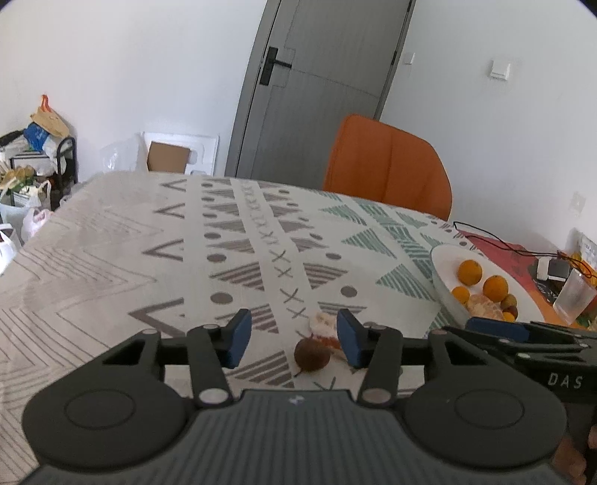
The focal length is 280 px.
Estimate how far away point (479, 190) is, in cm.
94.3
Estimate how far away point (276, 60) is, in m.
1.283
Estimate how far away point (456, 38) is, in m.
0.927
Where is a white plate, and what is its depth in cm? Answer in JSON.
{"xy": [446, 256], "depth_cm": 34.2}
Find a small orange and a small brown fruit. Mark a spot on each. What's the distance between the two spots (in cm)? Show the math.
Small orange: at (469, 270), depth: about 33.6 cm
Small brown fruit: at (312, 356), depth: about 18.1 cm
Difference in the image plane: about 23.5 cm
Depth difference = 33.6 - 18.1 = 15.5 cm
Distance = sqrt(difference in the image plane^2 + depth difference^2) = sqrt(23.5^2 + 15.5^2) = 28.2 cm
